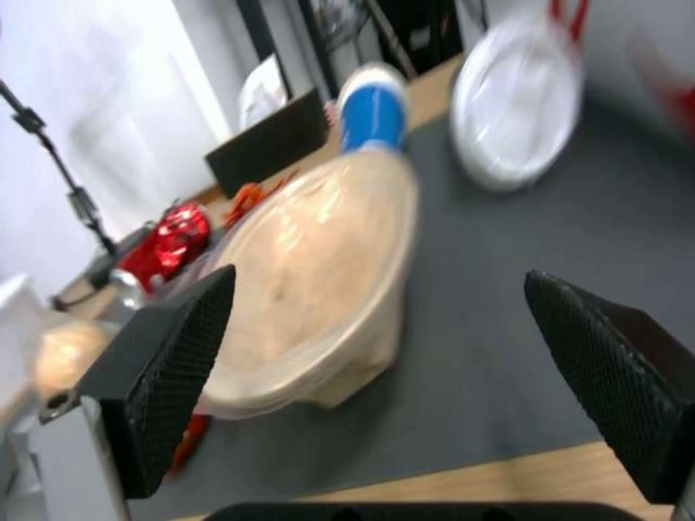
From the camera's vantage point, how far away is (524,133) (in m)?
0.28

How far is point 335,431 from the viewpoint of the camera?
0.694ft

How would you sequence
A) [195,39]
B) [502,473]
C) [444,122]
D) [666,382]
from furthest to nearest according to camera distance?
[195,39]
[444,122]
[502,473]
[666,382]

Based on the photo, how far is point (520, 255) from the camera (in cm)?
23.9

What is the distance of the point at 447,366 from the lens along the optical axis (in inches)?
8.10

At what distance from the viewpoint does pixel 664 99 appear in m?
0.21

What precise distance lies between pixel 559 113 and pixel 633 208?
3.10 inches

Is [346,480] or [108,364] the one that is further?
[346,480]

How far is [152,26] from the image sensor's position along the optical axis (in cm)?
70.6

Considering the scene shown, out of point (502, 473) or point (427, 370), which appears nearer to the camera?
point (502, 473)

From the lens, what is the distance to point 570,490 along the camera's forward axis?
13.8cm

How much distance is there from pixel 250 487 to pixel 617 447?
0.19 meters

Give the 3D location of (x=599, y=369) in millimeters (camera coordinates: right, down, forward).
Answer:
(63, 20, 87)

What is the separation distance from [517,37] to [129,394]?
0.931 feet

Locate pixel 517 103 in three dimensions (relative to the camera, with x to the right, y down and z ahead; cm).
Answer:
(13.1, -9.3, 27.0)

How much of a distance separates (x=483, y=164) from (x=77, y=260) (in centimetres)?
112.6

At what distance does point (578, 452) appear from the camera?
0.15 m

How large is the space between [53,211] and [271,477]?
105.3 cm

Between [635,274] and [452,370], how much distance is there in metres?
0.10

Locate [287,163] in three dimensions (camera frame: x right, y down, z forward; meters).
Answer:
(-0.118, -0.146, 0.685)

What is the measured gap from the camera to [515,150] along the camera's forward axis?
0.28 metres

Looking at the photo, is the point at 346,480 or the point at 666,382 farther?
the point at 346,480

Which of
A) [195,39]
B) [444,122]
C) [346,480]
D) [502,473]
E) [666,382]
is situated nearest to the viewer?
[666,382]
